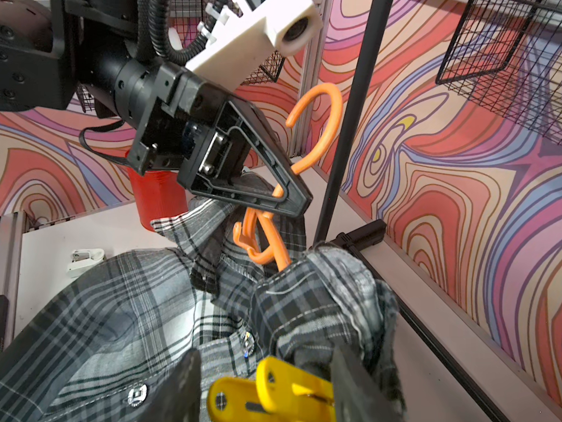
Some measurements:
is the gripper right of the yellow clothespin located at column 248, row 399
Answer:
Yep
